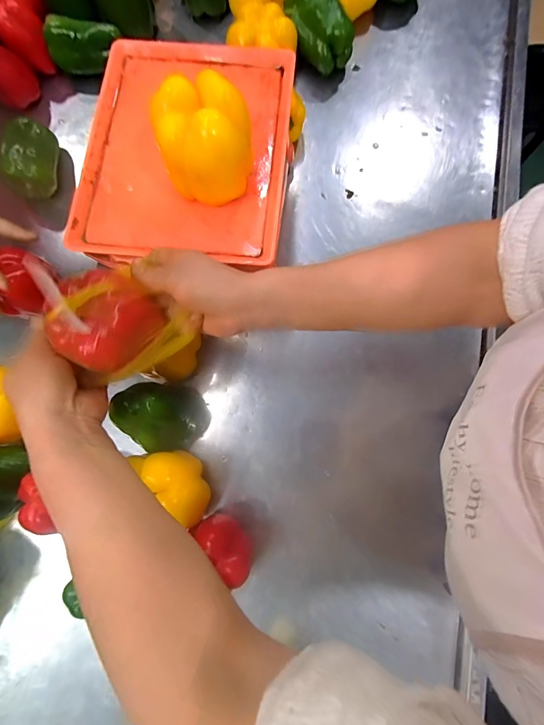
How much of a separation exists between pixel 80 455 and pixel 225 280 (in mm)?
179

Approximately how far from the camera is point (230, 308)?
300 millimetres

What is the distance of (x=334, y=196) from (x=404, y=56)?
29.6 centimetres

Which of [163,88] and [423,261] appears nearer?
[423,261]

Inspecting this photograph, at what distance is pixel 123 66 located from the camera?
438 mm

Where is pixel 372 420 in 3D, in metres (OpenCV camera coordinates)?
(0.139, 0.080, 0.468)

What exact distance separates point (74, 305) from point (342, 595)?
0.439m

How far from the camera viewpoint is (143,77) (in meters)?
0.426

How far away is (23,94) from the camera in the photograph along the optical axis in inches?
21.42

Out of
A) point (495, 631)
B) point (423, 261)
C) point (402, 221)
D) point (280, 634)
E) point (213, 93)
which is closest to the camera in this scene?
point (495, 631)

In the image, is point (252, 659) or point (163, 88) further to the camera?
point (163, 88)

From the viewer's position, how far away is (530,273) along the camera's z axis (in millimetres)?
231

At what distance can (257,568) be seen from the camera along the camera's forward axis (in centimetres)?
41.3

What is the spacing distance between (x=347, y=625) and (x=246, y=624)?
0.828 feet

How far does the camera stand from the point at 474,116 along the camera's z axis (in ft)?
1.769

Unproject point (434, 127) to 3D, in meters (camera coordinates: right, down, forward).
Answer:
(0.262, -0.380, 0.545)

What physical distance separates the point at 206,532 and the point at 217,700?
0.672 ft

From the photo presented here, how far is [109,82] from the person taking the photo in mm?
426

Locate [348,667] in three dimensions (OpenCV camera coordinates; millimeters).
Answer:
(39, 156, 172)

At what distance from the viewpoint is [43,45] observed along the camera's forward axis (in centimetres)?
53.2

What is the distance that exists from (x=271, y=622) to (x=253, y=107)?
629 mm

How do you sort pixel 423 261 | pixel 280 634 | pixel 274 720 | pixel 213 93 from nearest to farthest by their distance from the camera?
1. pixel 274 720
2. pixel 423 261
3. pixel 213 93
4. pixel 280 634

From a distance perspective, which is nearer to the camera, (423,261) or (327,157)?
(423,261)
